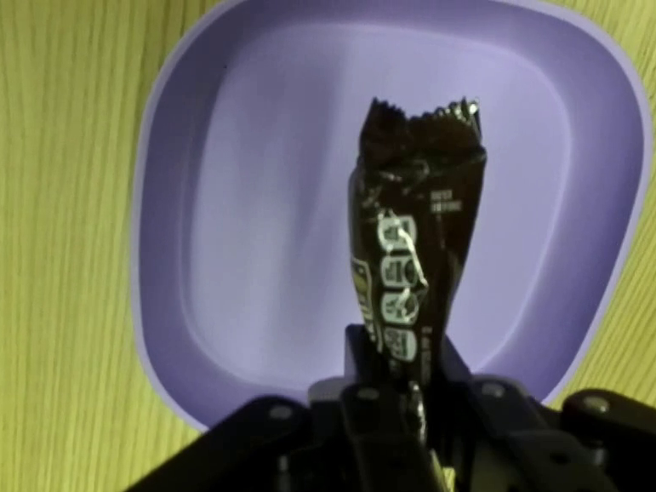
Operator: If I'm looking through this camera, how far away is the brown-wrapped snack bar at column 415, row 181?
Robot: 5.0 in or so.
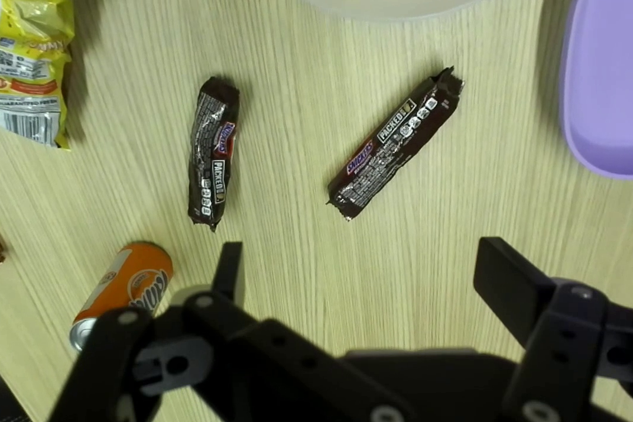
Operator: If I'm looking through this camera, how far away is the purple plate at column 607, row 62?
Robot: 12.4 in or so.
